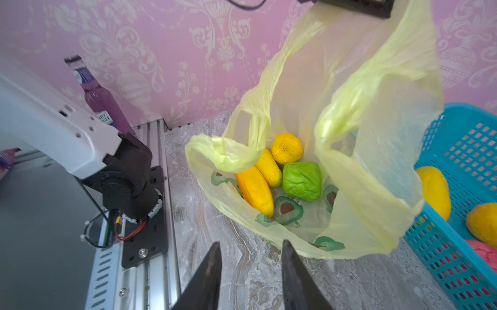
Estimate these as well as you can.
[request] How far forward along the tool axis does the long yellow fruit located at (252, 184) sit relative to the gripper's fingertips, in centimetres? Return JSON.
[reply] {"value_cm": 20.4}
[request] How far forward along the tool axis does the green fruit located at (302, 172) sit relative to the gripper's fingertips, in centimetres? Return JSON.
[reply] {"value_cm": 20.5}
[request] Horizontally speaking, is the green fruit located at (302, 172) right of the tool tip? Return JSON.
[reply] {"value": true}
